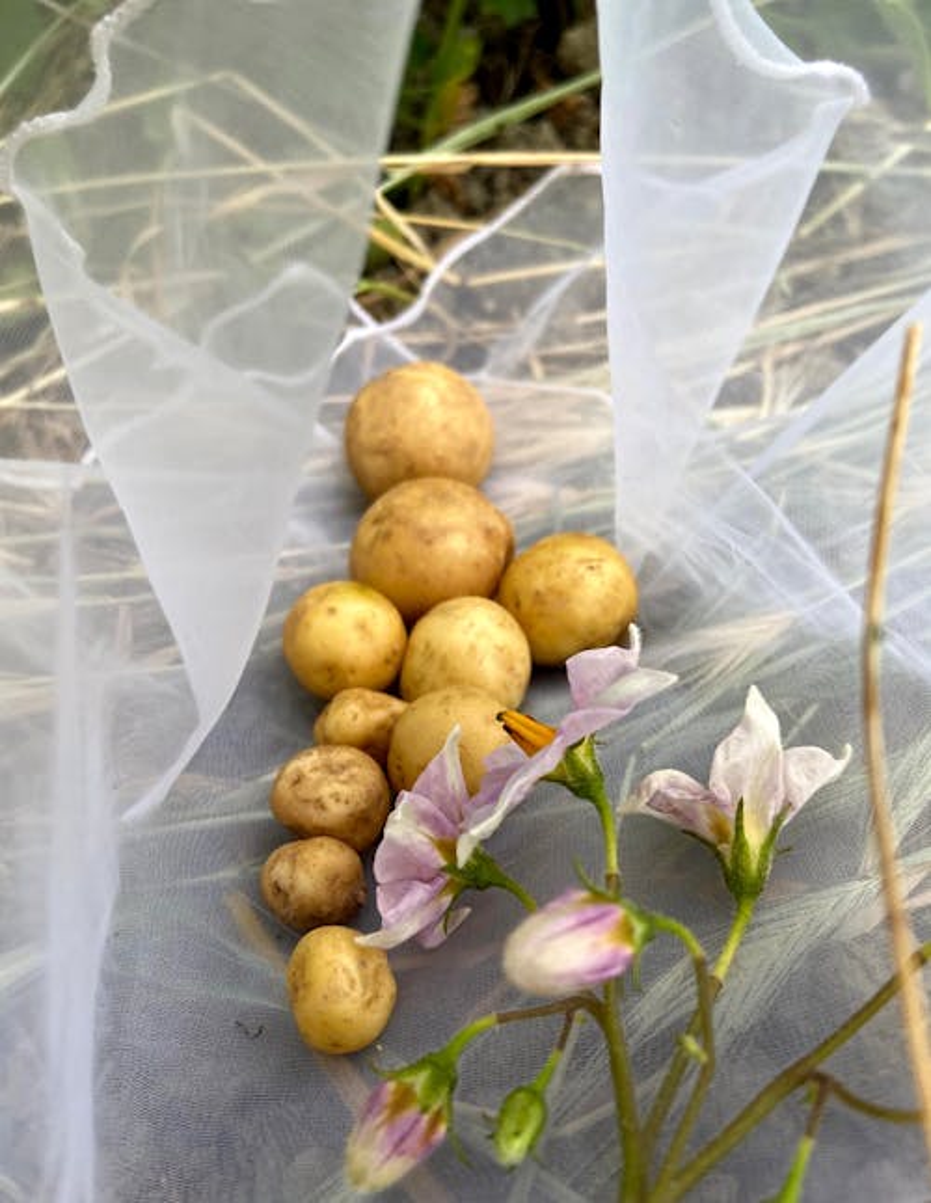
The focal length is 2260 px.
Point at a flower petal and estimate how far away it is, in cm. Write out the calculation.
Pixel: (753, 768)
Endpoints: (751, 686), (753, 846)
Apparent size = sqrt((753 - 751)^2 + (846 - 686)^2) = 160 px
Physical size ≈ 2.0 cm
Depth = focal length * physical size / apparent size = 2260 * 2.0 / 160 = 28.2 cm
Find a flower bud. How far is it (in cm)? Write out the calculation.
Pixel: (572, 945)
Endpoints: (505, 969), (637, 922)
Apparent size = sqrt((637 - 505)^2 + (969 - 922)^2) = 140 px
Physical size ≈ 1.5 cm
Depth = focal length * physical size / apparent size = 2260 * 1.5 / 140 = 24.2 cm
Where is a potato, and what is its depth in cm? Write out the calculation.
Pixel: (431, 544)
Endpoints: (350, 555), (512, 535)
Apparent size = sqrt((512 - 350)^2 + (555 - 535)^2) = 163 px
Physical size ≈ 2.5 cm
Depth = focal length * physical size / apparent size = 2260 * 2.5 / 163 = 34.7 cm
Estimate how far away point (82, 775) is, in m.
0.314
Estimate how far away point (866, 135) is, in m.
0.354
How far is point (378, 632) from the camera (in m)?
0.333
